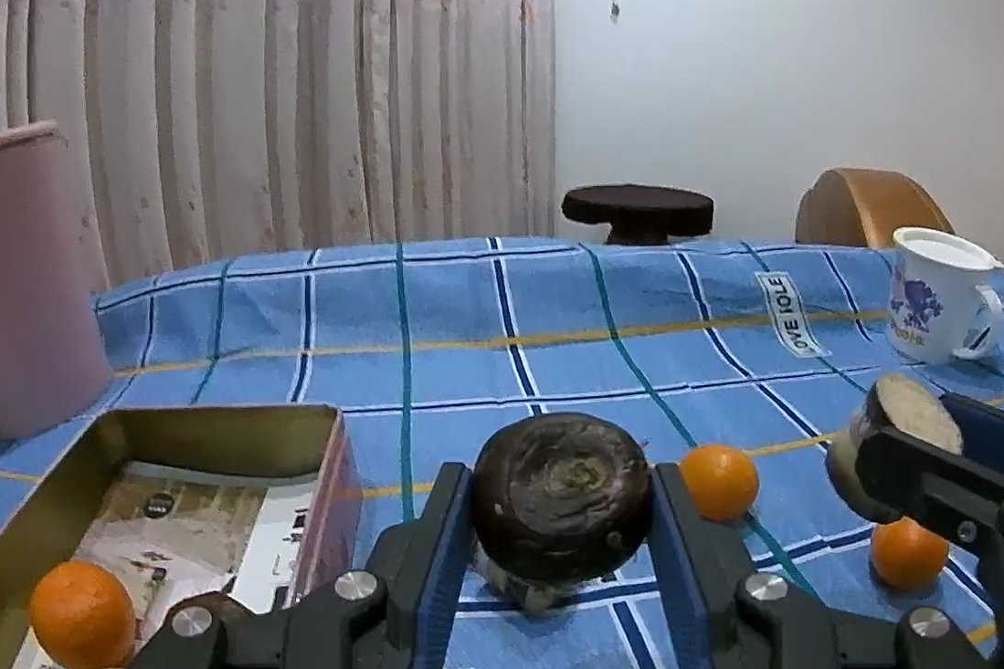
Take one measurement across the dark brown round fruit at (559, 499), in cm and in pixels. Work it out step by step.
Actual span ≈ 3.7 cm
Opposite edges: (541, 414), (579, 586)
Span in the image = √((579 - 541)² + (586 - 414)²) = 176 px
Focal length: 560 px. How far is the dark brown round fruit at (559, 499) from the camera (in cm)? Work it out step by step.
Distance from the camera = focal length × actual span / span in the image = 560 × 3.7 / 176 = 11.8 cm
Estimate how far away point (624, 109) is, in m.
2.501
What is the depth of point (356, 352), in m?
0.393
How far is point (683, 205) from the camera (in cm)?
210.3
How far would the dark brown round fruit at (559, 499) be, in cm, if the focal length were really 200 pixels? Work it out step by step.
Distance from the camera = focal length × actual span / span in the image = 200 × 3.7 / 176 = 4.2 cm
